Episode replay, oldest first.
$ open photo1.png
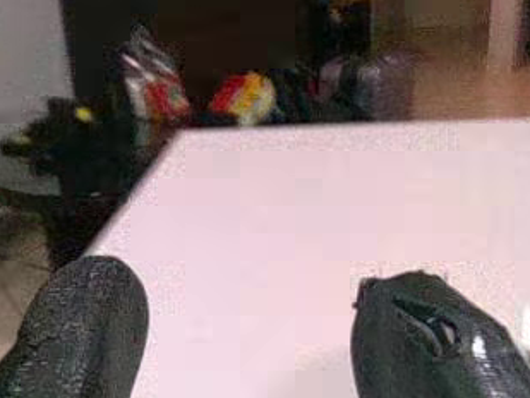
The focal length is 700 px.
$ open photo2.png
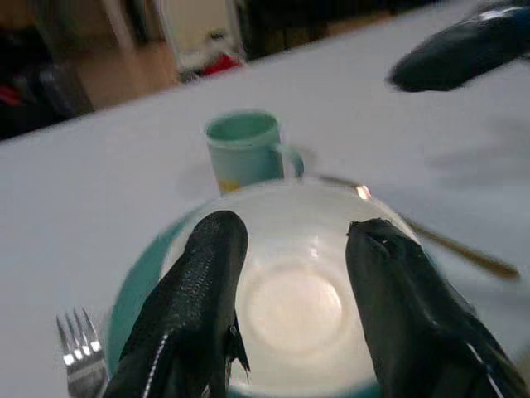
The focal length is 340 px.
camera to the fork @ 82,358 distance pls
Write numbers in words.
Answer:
Twenty-three centimetres.
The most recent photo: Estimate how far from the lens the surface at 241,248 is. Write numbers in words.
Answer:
Nine centimetres.
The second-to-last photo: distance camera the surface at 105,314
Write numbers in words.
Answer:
Eight centimetres.
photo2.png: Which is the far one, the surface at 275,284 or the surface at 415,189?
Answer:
The surface at 415,189.
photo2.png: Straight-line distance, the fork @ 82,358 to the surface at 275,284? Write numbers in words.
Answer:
Fourteen centimetres.
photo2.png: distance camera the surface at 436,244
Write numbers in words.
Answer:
Twenty-eight centimetres.
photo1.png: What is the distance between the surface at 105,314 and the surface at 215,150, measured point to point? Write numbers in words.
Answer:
Seventy-nine centimetres.
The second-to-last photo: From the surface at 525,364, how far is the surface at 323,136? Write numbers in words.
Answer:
Eighty-two centimetres.
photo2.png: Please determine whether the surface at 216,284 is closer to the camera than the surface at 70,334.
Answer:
Yes.
